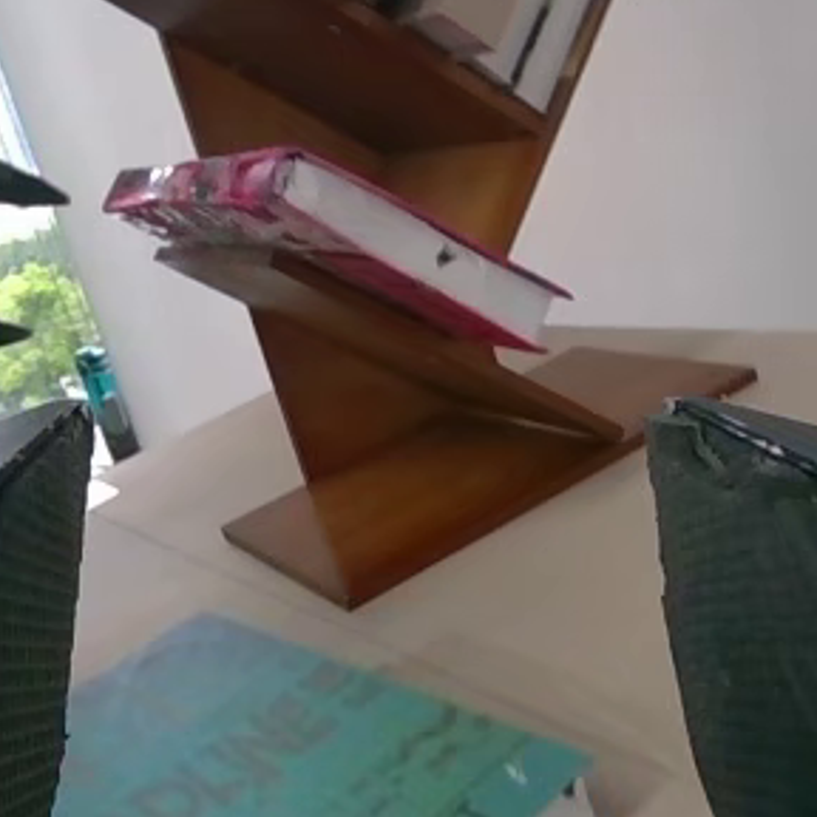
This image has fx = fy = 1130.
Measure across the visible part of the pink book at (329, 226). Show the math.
Real size ~ 19.2 cm
Opposite edges: (149, 167), (551, 300)
Size in pixels = sqrt((551 - 149)**2 + (300 - 167)**2) = 423 px
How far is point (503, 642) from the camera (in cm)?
47.2
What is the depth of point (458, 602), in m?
0.511
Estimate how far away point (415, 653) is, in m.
0.486
